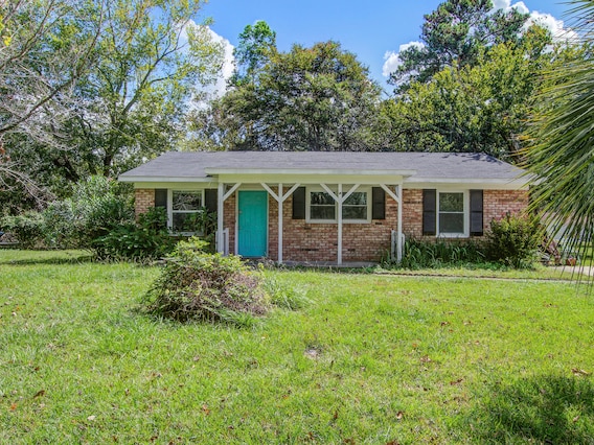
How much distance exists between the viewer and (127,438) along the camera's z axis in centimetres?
307

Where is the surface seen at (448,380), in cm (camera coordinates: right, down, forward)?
(140, 147, 397)

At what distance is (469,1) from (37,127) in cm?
3175

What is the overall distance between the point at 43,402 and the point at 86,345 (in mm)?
1281

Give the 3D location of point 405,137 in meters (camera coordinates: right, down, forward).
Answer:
(5.96, -4.69, 23.57)

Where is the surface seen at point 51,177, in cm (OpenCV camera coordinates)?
(-1230, -229, 2216)

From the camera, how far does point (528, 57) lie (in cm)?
2030

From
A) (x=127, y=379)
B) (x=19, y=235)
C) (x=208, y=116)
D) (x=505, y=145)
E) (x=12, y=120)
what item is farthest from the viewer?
(x=208, y=116)

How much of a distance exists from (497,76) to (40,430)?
2158 cm

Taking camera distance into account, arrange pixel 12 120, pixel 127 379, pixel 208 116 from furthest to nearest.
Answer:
1. pixel 208 116
2. pixel 12 120
3. pixel 127 379

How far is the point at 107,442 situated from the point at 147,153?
72.2 ft

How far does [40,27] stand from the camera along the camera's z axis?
206 inches

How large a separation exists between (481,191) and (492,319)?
7.74 meters

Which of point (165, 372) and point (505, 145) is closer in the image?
point (165, 372)

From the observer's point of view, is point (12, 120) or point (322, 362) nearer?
point (322, 362)

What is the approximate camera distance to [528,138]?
116 inches

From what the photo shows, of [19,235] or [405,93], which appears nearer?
[19,235]

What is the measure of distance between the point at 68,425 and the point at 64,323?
105 inches

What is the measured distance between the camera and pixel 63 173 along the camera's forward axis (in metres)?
22.5

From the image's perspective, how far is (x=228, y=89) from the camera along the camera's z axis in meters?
29.6

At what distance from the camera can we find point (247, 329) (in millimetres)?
5435

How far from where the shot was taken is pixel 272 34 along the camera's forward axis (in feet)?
104

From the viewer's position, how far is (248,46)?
3140 centimetres
